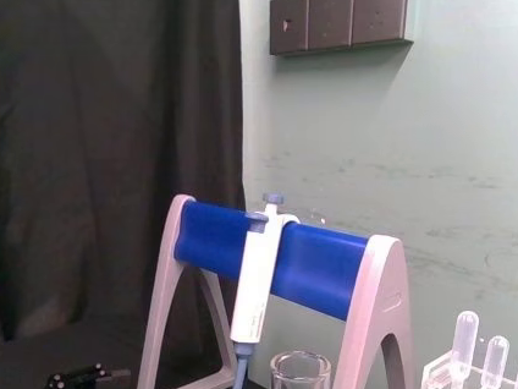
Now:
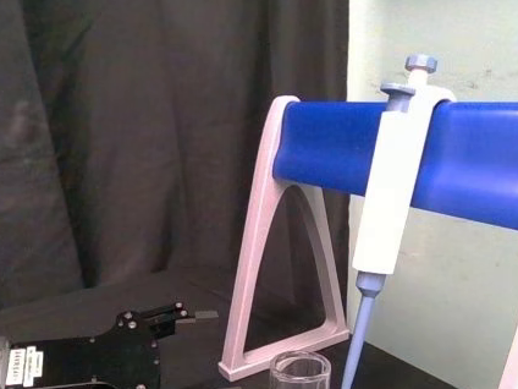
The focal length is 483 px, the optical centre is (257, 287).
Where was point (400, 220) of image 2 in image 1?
[261, 306]
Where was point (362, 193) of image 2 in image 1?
[239, 279]
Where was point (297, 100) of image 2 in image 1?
[193, 200]
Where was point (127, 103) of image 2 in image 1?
[47, 175]
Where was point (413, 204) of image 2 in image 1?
[272, 293]
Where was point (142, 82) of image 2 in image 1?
[60, 158]
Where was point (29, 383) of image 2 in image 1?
out of view
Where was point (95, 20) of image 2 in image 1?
[18, 106]
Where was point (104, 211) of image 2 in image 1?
[23, 270]
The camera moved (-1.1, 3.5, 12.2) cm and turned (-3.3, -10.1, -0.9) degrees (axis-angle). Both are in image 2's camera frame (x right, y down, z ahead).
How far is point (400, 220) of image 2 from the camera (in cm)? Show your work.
In image 1: (261, 306)
Lens distortion: small
Corrected for the turn = (261, 306) rotated by (3.3, 10.1, 0.9) degrees = (347, 279)
Disparity in y = 279 - 220 = 59 px
Pixels from centre = 279 - 287 = -8 px
Depth = (focal length * move down - pixels from centre * move ahead) / disparity = (483 * 3.5 - (-8) * 12.2) / 59 = (1690.5 - (-97.6)) / 59 = 1788.1 / 59 = 30.3 cm
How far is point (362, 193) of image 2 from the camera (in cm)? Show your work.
In image 1: (239, 279)
Lens distortion: small
Corrected for the turn = (239, 279) rotated by (3.3, 10.1, 0.9) degrees = (325, 251)
Disparity in y = 251 - 193 = 58 px
Pixels from centre = 251 - 287 = -36 px
Depth = (focal length * move down - pixels from centre * move ahead) / disparity = (483 * 3.5 - (-36) * 12.2) / 58 = (1690.5 - (-439.2)) / 58 = 2129.7 / 58 = 36.7 cm
